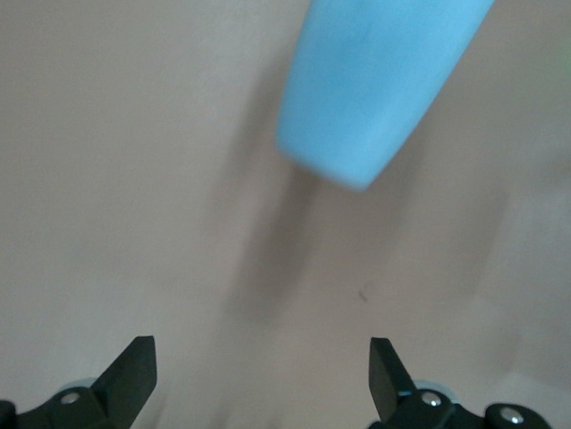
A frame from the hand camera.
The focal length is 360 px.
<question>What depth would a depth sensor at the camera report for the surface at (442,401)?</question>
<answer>about 0.102 m</answer>
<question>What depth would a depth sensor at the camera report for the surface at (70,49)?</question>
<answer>about 0.436 m</answer>
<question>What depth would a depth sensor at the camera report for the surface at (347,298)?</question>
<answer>about 0.511 m</answer>
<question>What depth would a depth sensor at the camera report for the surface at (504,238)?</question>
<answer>about 0.565 m</answer>
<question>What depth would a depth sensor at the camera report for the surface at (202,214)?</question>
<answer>about 0.469 m</answer>
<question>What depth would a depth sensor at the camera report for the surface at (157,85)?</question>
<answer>about 0.457 m</answer>
